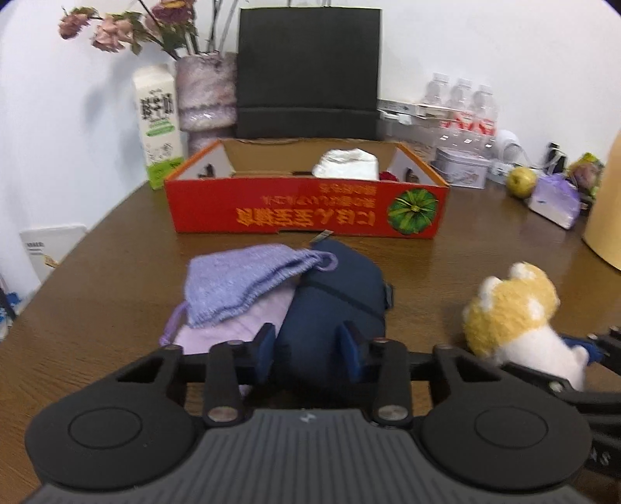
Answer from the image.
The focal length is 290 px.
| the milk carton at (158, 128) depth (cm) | 42.3 |
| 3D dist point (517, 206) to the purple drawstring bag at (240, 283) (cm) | 54.8 |
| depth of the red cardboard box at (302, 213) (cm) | 31.7 |
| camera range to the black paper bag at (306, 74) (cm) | 42.8 |
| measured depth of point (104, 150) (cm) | 57.9 |
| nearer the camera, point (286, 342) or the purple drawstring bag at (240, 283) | point (286, 342) |
